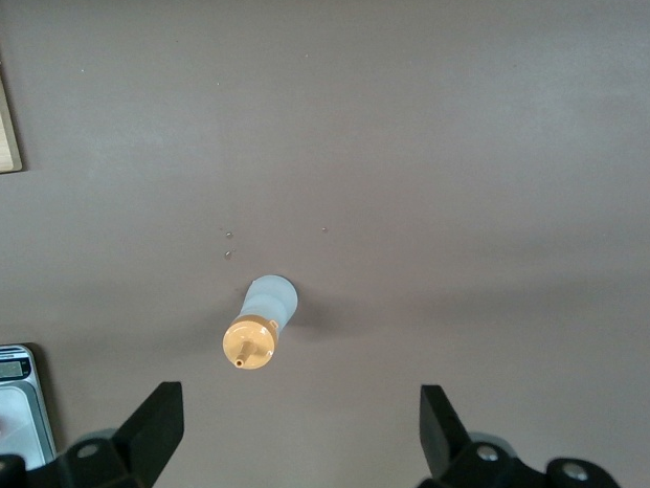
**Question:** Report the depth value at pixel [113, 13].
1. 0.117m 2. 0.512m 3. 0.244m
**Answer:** 2

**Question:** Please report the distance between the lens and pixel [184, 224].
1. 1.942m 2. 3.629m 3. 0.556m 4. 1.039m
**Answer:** 3

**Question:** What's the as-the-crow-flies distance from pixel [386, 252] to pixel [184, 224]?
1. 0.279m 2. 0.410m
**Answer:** 1

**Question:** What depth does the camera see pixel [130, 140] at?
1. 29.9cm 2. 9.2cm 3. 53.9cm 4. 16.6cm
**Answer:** 3

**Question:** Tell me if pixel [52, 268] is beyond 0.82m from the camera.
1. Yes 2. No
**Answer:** 2

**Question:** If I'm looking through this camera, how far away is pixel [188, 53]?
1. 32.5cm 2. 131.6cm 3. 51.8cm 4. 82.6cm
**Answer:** 3

